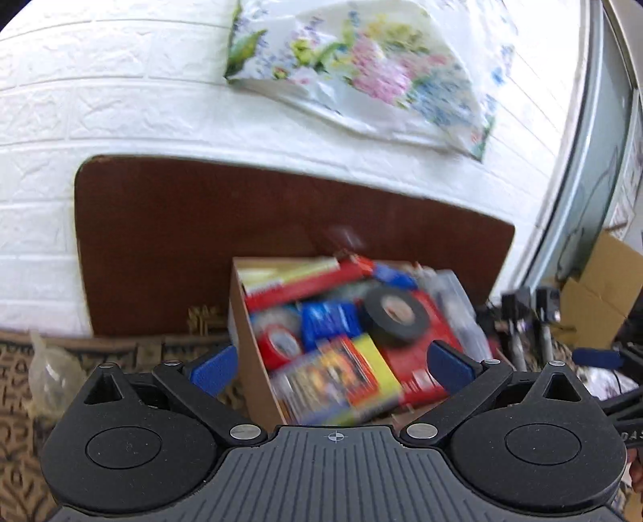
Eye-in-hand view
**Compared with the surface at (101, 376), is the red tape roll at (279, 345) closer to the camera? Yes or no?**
no

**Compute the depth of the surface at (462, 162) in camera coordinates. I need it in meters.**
0.525 m

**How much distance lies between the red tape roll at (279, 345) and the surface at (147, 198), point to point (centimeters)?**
23.7 cm

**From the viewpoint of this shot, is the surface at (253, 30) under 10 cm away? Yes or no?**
no

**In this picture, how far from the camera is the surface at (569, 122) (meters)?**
0.635 m

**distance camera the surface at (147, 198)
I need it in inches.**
12.0 in

